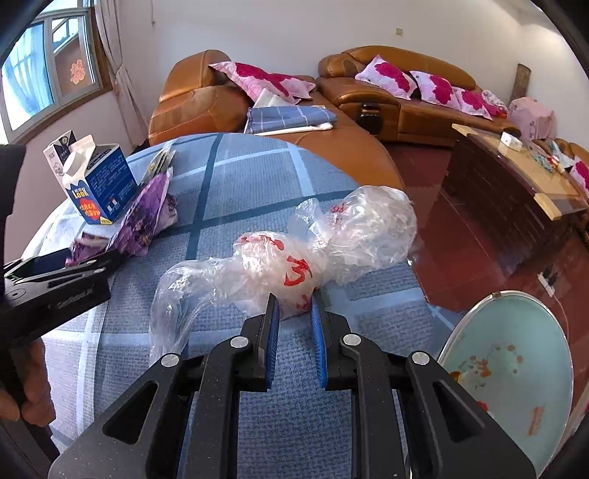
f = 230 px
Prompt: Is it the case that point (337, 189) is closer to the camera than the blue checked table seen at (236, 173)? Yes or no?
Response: yes

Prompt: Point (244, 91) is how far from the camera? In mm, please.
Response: 1048 mm

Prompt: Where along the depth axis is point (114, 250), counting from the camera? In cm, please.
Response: 15.6 cm

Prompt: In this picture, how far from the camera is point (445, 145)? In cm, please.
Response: 153.6 cm

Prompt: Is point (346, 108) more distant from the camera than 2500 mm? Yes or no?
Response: no

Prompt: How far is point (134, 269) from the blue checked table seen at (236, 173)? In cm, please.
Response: 14.7 cm

